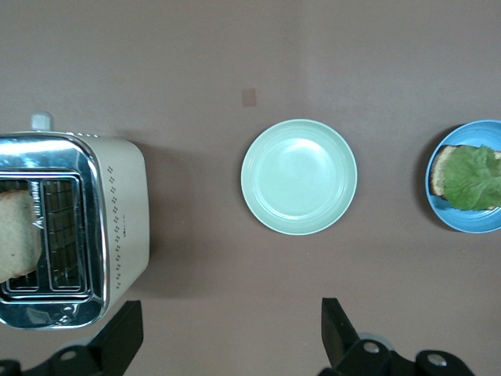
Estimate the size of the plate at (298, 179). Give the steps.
Real size ≈ 20.0 cm
Edge pixels: (299, 119), (299, 234)
Size in pixels = 234 - 119 = 115 px
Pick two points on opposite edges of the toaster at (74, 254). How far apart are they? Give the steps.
Real size ≈ 24.3 cm
Edge pixels: (74, 133), (74, 327)
Size in pixels = 327 - 133 = 194 px
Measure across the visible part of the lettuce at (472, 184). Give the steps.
Real size ≈ 10.6 cm
Edge pixels: (472, 146), (472, 209)
Size in pixels = 209 - 146 = 63 px
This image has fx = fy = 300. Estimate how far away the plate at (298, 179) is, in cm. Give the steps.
Depth = focal length · real size / size in pixels = 300 · 20.0 / 115 = 52.2 cm
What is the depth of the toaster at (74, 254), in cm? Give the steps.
Depth = focal length · real size / size in pixels = 300 · 24.3 / 194 = 37.6 cm
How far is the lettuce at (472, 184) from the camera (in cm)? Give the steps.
Depth = focal length · real size / size in pixels = 300 · 10.6 / 63 = 50.5 cm
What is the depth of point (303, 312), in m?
0.577
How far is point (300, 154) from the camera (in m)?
0.531
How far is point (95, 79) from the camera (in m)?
0.517
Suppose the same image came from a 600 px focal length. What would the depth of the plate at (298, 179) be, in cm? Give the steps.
Depth = focal length · real size / size in pixels = 600 · 20.0 / 115 = 104.3 cm
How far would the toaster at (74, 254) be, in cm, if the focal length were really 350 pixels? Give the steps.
Depth = focal length · real size / size in pixels = 350 · 24.3 / 194 = 43.8 cm
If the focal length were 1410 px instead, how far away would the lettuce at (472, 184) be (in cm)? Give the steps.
Depth = focal length · real size / size in pixels = 1410 · 10.6 / 63 = 237.2 cm
